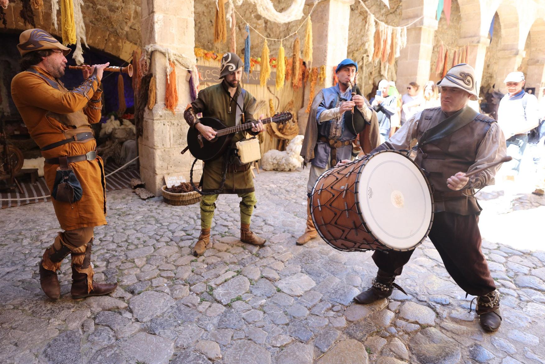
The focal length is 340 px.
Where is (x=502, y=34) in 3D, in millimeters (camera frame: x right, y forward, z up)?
(8364, 12349, 5362)

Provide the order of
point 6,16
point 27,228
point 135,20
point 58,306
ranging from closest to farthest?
point 58,306, point 27,228, point 6,16, point 135,20

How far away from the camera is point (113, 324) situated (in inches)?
92.0

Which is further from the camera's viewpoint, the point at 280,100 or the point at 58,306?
the point at 280,100

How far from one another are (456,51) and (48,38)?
11.8 metres

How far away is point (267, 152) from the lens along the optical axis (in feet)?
24.6

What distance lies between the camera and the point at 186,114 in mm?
3206

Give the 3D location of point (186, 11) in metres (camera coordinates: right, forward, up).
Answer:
(-1.30, 4.92, 2.57)

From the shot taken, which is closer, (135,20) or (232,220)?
(232,220)

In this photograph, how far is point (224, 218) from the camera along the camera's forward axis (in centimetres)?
438

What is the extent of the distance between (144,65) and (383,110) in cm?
404

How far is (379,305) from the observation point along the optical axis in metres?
2.68

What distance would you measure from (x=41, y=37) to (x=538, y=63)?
1877 cm

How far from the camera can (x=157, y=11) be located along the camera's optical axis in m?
4.61

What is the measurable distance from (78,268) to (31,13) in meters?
6.40

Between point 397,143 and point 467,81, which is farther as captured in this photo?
point 397,143

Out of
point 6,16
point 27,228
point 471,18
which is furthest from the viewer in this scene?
point 471,18

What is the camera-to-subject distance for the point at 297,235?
13.0 ft

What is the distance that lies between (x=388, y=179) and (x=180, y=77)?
389 centimetres

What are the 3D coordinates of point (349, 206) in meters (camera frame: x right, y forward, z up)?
(0.48, 2.12, -0.15)

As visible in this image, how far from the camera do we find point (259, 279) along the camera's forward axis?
298cm

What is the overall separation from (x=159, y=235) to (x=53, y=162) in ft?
5.63

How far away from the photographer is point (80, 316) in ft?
7.84
